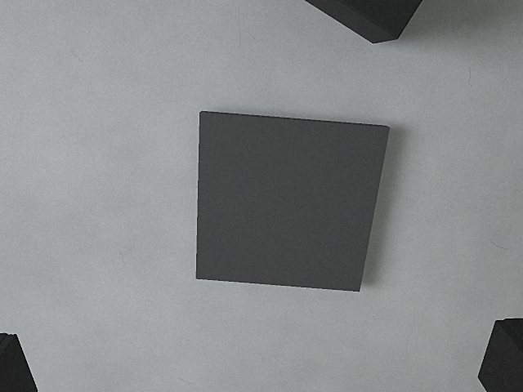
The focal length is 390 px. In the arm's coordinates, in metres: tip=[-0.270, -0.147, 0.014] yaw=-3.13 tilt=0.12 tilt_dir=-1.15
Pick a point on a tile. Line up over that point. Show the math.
Tile: at (286, 199)
Spot straight below the gripper: (265, 208)
Error right in the image ≈ 0.010 m
Error up in the image ≈ 0.004 m
Image right, in the arm's axes = (cos(yaw), sin(yaw)) = (cos(-3.13), sin(-3.13)) = (-1.000, -0.012)
Image up, in the arm's axes = (-sin(yaw), cos(yaw)) = (0.012, -1.000)
Move = error right · image right + error up · image up = 0.010 · (-1.000, -0.012) + 0.004 · (0.012, -1.000) = (-0.010, -0.004) m
Target = tip + move = (-0.270, -0.147) + (-0.010, -0.004) = (-0.280, -0.151) m
Length of the move = √((-0.010)² + (-0.004)²) = 0.011 m
Lined up to begin with (within 0.02 m)? 0.011 < 0.02, so yes
